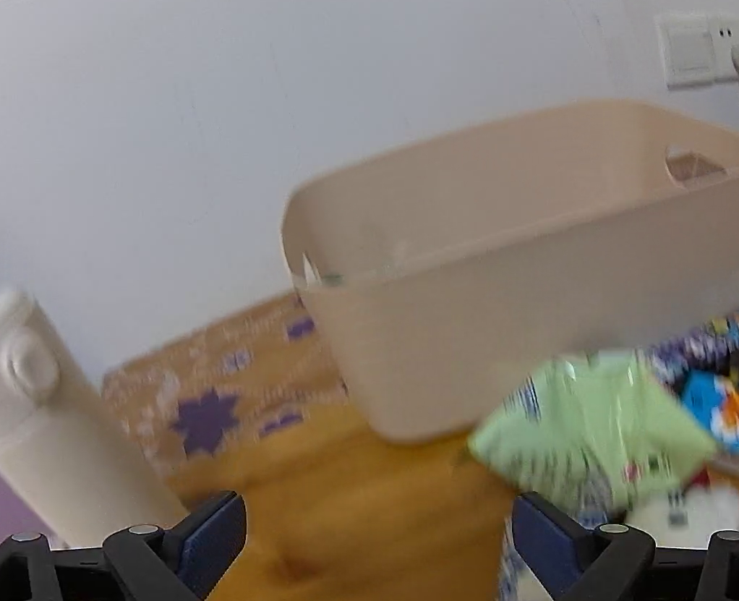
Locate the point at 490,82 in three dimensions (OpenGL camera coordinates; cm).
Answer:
(11.7, 21.9, -49.6)

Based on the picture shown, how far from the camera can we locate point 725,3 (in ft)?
1.644

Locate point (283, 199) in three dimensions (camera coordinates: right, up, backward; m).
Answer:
(-0.081, 0.095, -0.497)

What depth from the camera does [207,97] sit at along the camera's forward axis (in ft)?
1.441

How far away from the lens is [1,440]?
0.597 feet

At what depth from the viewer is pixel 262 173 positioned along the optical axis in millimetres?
481

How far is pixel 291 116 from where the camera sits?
466mm

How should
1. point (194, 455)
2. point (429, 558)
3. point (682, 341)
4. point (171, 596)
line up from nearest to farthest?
point (171, 596) < point (429, 558) < point (682, 341) < point (194, 455)

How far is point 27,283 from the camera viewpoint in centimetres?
45.6

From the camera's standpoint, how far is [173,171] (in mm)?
458

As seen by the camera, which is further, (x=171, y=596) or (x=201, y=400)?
(x=201, y=400)

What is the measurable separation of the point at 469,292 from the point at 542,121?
24.1cm

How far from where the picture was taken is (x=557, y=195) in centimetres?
43.8

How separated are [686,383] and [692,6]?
52.4cm

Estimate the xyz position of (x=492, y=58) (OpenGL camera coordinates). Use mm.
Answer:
(118, 241, -484)

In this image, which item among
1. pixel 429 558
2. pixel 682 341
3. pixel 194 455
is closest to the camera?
pixel 429 558

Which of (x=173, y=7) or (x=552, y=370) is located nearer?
(x=552, y=370)

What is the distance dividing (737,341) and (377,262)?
280 millimetres

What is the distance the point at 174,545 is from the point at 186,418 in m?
0.325

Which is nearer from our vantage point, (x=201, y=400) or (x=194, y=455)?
(x=194, y=455)

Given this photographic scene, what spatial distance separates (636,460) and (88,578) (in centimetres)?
18.8

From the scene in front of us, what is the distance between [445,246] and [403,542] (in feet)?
0.856

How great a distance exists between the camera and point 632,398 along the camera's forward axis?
18.8cm
